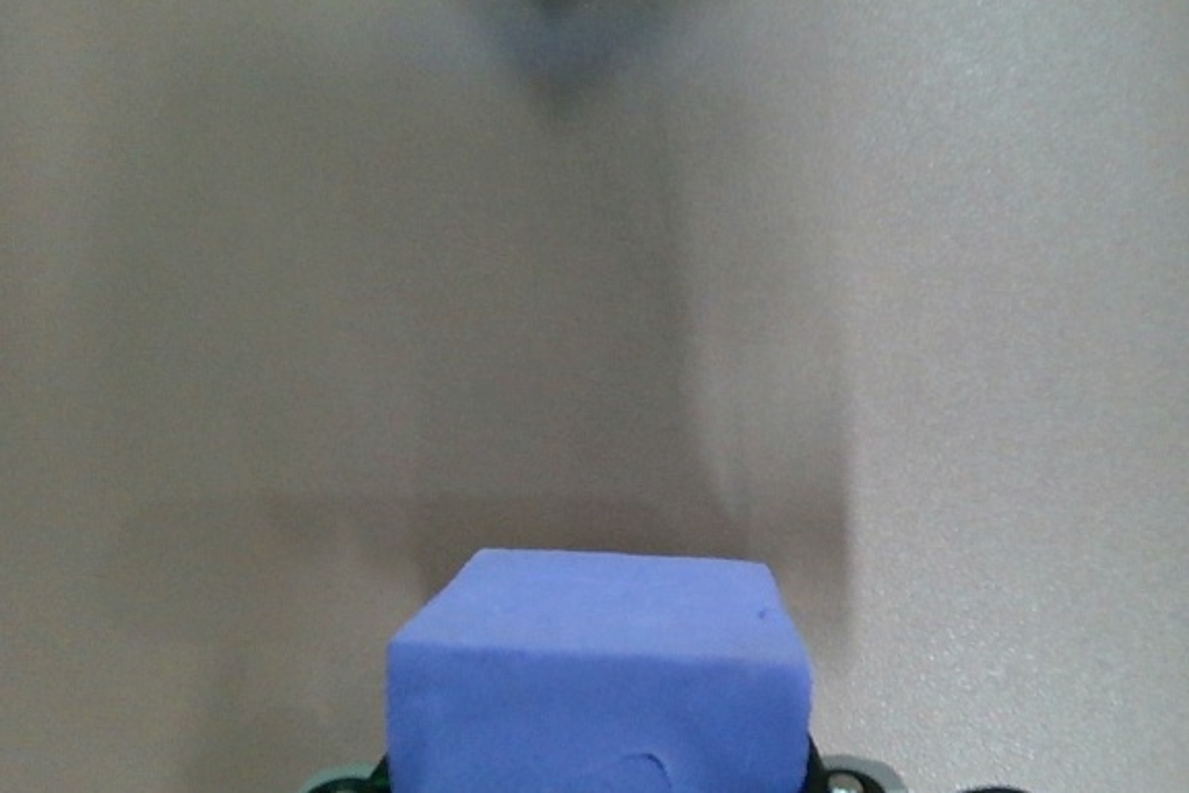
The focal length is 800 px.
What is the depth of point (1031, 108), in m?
0.168
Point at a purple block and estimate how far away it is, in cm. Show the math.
Pixel: (599, 709)
Edges: (389, 731), (808, 731)
Apparent size = 808 - 389 = 419 px
Actual size ~ 6.2 cm
Depth = focal length * actual size / apparent size = 800 * 6.2 / 419 = 11.8 cm
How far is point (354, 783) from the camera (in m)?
0.115
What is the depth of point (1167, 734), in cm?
16.6
